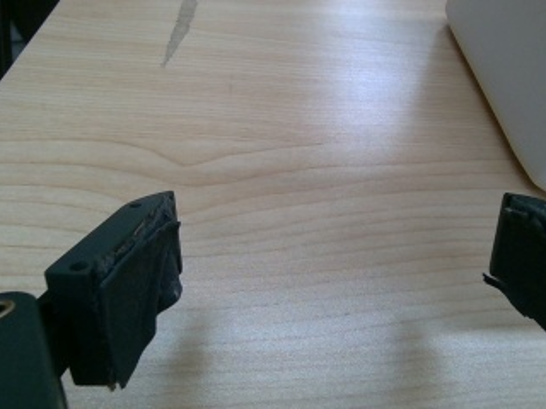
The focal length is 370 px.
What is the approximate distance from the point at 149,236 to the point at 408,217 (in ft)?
0.321

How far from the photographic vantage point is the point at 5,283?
11.8 cm

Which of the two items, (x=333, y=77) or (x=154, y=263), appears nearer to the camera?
(x=154, y=263)

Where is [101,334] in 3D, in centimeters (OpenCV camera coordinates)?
(-2.8, 2.1, 6.3)

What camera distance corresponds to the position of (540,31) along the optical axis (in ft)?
0.454

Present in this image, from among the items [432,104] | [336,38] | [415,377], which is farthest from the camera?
[336,38]

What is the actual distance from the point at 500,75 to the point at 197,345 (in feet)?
0.569

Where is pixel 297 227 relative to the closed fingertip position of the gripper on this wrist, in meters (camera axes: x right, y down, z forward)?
(-0.008, 0.001, 0.021)

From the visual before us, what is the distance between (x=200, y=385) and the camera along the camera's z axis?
0.331 ft

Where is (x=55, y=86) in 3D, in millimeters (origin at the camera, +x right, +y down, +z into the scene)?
(-100, -55, 177)

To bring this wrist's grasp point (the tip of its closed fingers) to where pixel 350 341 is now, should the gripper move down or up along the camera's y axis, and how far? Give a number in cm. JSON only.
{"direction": "down", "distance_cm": 3.3}

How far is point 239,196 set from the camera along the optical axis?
14.1 cm

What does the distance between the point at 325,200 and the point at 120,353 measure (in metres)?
0.092

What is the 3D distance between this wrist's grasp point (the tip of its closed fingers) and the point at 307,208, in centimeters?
2.7

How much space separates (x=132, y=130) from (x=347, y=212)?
0.096 m

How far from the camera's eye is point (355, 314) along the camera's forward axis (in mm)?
114

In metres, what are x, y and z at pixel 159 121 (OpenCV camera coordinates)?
(-0.049, -0.036, 0.165)

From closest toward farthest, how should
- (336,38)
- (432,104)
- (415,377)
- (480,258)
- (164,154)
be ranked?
(415,377) → (480,258) → (164,154) → (432,104) → (336,38)

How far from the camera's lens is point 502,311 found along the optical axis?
11.6 centimetres

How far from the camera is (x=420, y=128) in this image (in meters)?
0.169

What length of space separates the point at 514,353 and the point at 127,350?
0.358 ft

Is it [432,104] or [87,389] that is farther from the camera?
[432,104]

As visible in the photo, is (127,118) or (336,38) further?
(336,38)

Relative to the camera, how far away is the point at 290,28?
8.62 inches

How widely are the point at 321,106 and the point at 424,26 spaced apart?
11.3 centimetres

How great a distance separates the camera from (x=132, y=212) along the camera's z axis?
8.1cm

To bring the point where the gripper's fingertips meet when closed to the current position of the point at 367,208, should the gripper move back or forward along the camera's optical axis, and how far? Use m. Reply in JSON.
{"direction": "forward", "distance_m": 0.027}
